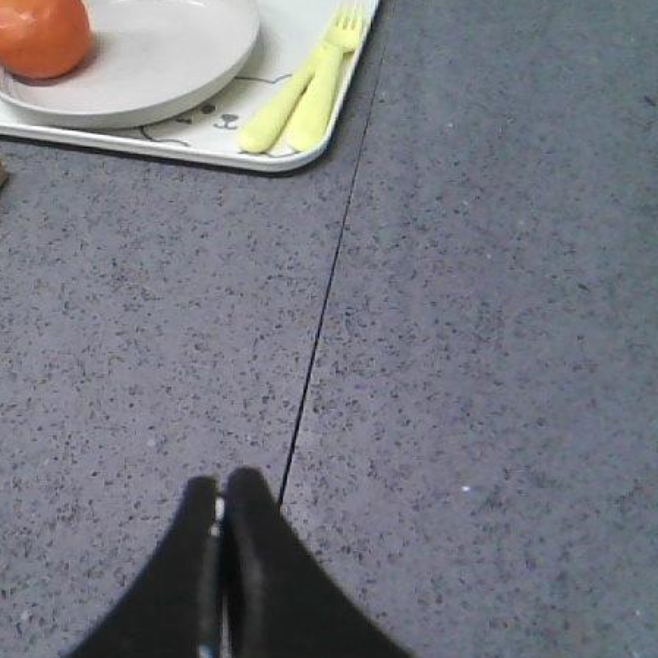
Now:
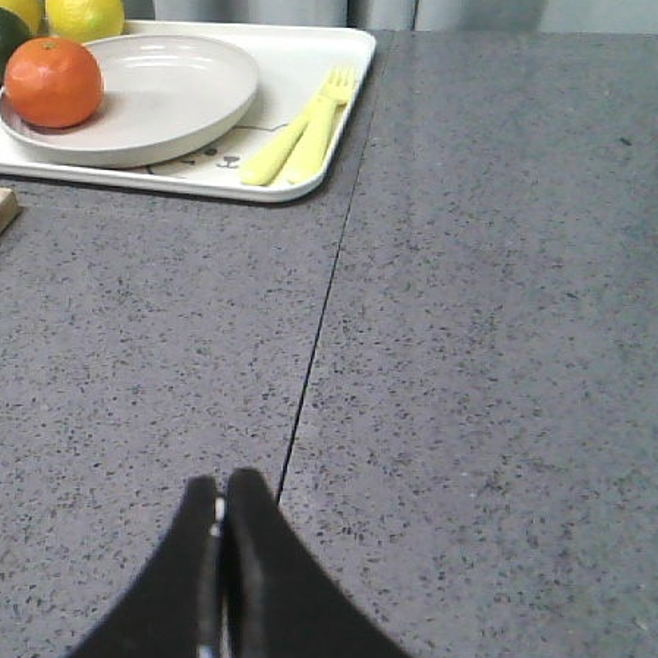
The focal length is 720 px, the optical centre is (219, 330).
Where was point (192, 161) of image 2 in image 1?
[188, 120]
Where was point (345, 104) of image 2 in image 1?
[352, 52]
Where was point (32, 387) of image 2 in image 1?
[27, 386]
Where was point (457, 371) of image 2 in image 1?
[462, 373]
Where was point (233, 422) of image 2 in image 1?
[232, 428]
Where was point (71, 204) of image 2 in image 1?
[60, 170]
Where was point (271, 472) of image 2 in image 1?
[271, 483]
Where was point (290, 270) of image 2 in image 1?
[292, 253]
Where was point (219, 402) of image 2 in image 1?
[217, 405]
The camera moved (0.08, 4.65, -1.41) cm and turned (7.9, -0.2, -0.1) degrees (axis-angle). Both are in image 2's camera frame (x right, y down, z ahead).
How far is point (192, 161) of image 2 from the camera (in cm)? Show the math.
In image 1: (188, 120)
Lens distortion: small
With the camera's turn undone = (188, 120) rotated by (-7.9, 0.2, 0.1) degrees = (192, 224)
Shift in y = 224 - 161 = 63 px
Pixels from centre = 224 - 330 = -106 px
Depth = (focal length · move down - pixels from centre · move ahead) / shift = (720 · 4.65 - (-106) · (-1.41)) / 63 = (3348 - 149.46) / 63 = 3198.54 / 63 = 50.8 cm
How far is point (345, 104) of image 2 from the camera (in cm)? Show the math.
In image 1: (352, 52)
Lens distortion: small
With the camera's turn undone = (352, 52) rotated by (-7.9, 0.2, 0.1) degrees = (349, 161)
Shift in y = 161 - 104 = 57 px
Pixels from centre = 161 - 330 = -169 px
Depth = (focal length · move down - pixels from centre · move ahead) / shift = (720 · 4.65 - (-169) · (-1.41)) / 57 = (3348 - 238.29) / 57 = 3109.71 / 57 = 54.6 cm
